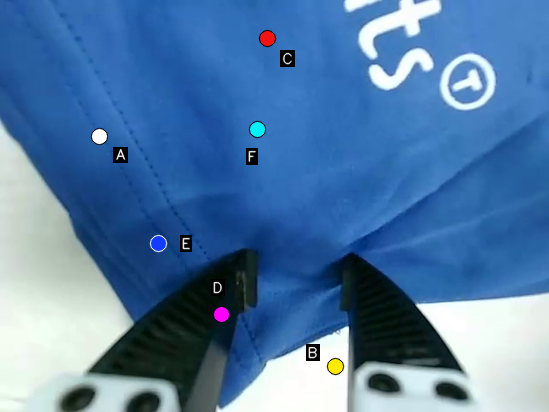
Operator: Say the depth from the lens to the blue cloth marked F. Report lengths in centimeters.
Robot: ~11.2 centimetres
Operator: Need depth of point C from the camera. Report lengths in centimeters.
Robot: ~10.6 centimetres
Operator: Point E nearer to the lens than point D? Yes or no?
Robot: no
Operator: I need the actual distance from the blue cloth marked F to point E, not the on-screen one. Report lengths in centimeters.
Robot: ~4.7 centimetres
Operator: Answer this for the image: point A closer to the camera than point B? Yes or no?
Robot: yes
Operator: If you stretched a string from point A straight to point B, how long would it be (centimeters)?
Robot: ~12.2 centimetres
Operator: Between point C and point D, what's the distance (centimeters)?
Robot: ~7.5 centimetres
